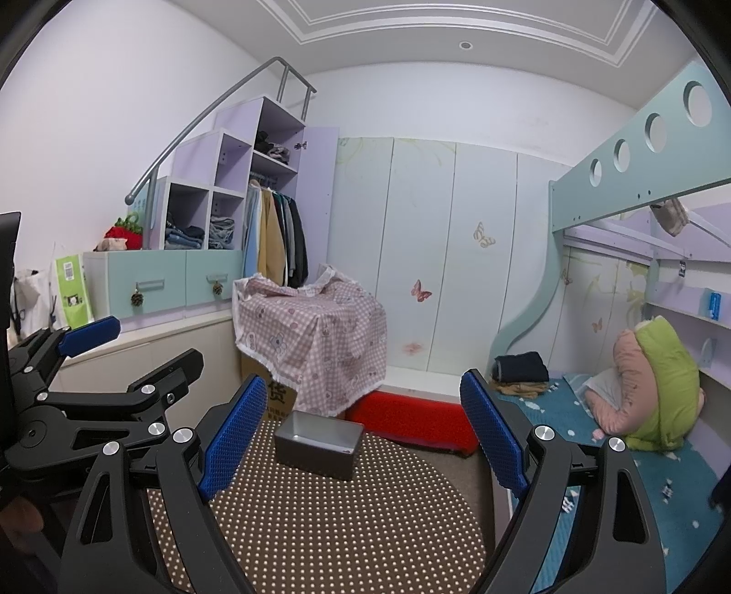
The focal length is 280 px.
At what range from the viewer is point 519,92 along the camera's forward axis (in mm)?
1292

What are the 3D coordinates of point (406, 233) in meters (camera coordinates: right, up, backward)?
(0.283, 0.435, -1.676)

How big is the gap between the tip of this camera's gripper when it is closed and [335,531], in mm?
338

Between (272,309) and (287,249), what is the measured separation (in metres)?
0.559

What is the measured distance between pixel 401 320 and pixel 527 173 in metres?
1.247

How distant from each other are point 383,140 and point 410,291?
101.1cm

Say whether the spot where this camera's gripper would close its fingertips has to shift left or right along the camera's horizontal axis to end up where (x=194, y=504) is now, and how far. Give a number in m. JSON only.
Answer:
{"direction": "left", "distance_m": 0.043}

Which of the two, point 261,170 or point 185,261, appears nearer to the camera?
point 185,261

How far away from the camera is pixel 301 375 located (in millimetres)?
1089

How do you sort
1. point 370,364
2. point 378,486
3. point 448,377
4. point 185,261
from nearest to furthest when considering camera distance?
point 378,486, point 185,261, point 370,364, point 448,377

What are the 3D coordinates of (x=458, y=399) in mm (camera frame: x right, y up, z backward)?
(527, -508, -1399)

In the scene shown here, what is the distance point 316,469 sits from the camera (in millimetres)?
426

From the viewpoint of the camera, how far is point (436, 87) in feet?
4.813

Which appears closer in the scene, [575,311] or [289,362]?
[289,362]

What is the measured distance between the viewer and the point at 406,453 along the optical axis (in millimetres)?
504

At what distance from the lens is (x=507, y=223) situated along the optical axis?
1.478 meters

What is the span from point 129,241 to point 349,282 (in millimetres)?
1225

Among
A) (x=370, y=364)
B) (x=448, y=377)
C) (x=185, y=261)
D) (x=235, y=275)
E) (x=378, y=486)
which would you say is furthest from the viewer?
(x=448, y=377)

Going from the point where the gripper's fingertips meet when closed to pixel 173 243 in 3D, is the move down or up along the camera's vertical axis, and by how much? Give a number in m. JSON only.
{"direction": "up", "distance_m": 0.282}

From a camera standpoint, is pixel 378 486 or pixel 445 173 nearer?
pixel 378 486

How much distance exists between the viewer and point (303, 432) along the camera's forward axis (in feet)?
1.473

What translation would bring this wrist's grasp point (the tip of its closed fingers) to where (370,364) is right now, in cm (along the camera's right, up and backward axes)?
(5.5, -29.6, -140.8)

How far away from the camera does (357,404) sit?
4.976 ft

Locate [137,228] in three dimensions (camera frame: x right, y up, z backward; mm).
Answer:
(-924, 315, -873)

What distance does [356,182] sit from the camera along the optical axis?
171.9 centimetres

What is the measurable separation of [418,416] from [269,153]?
1.757 meters

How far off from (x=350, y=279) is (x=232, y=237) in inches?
29.97
